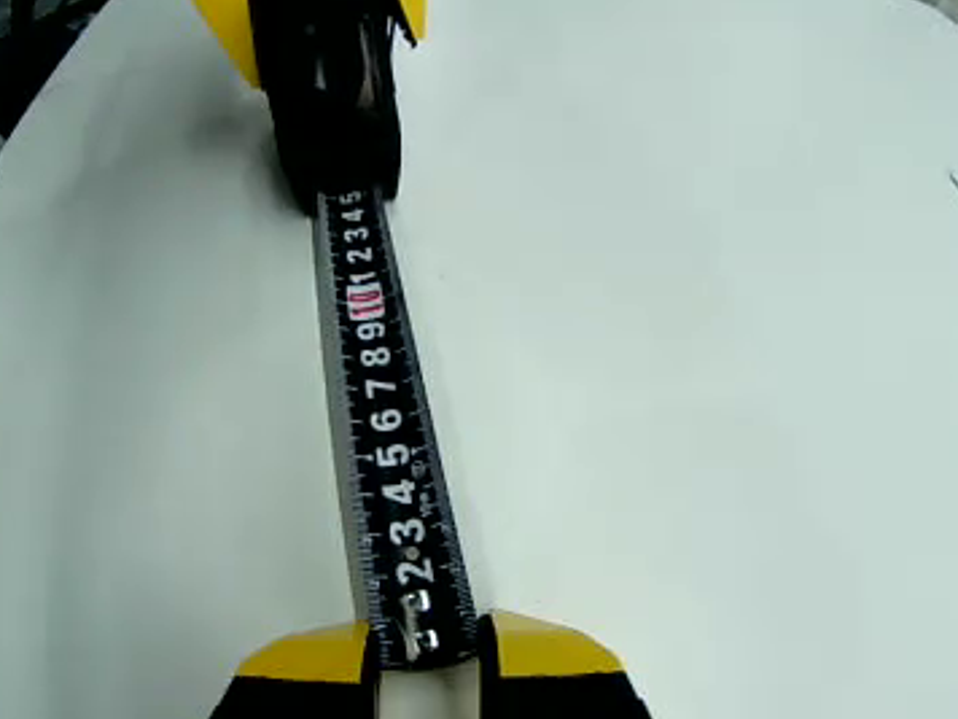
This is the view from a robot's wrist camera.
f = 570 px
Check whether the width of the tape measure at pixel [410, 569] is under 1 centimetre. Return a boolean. False
